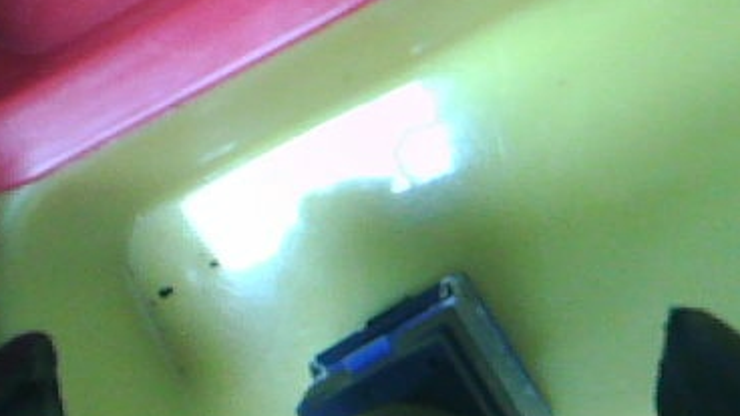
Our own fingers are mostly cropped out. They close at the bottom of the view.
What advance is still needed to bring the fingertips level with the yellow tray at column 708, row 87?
2.8 inches.
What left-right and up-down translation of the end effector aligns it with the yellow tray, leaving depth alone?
Right by 2.4 inches; up by 0.6 inches.
